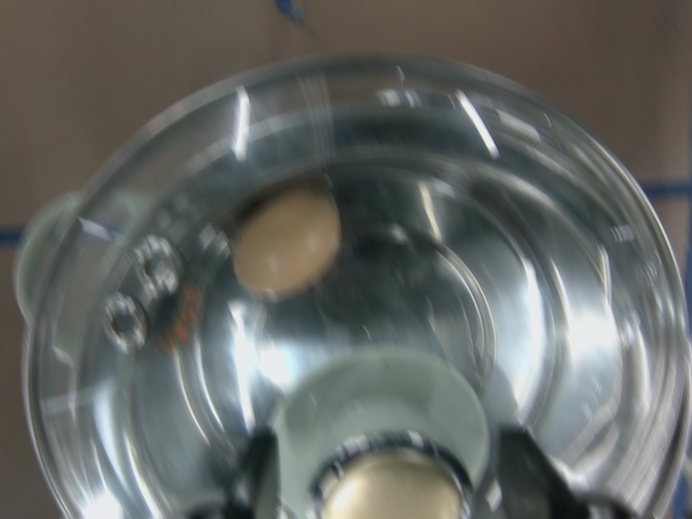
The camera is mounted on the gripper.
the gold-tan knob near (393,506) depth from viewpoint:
141 mm
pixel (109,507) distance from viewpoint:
209 mm
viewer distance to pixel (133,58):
305 mm
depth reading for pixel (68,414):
203 mm
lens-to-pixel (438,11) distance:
302 mm
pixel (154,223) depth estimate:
204 mm
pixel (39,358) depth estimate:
197 mm
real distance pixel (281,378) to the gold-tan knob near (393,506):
156 mm
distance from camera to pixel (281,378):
290 mm
